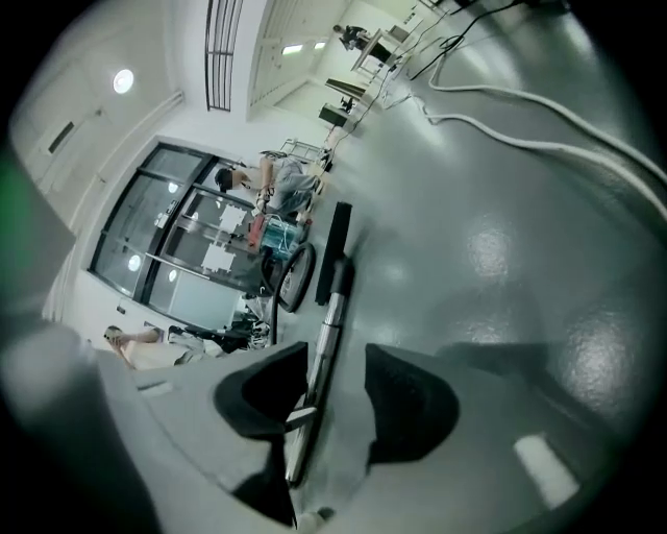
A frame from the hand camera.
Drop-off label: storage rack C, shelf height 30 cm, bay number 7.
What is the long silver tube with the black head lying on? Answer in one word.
Floor
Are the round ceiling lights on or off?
They are on.
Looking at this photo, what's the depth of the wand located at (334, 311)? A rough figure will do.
334 mm.
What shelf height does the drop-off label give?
The label gives a shelf height of 30 cm.
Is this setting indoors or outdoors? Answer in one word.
Indoors
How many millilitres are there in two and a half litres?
2,500 millilitres
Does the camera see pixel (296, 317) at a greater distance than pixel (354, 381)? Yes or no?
yes
